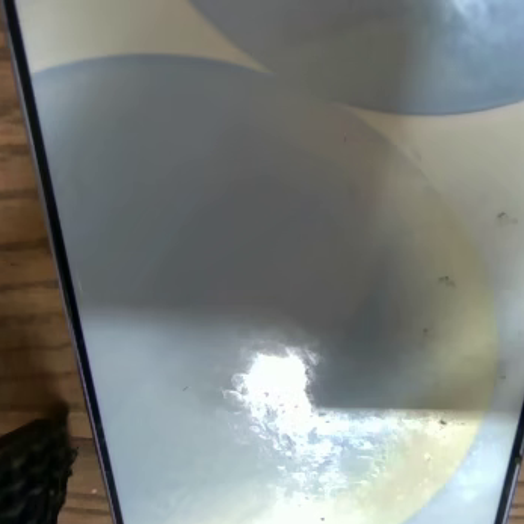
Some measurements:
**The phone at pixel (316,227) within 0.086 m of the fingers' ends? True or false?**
True

